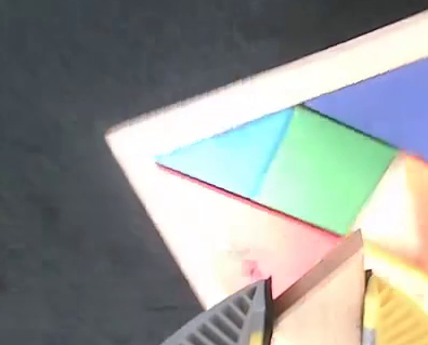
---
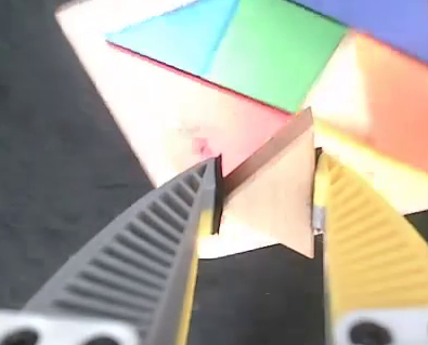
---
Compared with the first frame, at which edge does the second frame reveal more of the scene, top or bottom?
Bottom
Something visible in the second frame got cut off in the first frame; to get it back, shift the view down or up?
Down
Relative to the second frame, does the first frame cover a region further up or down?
Up
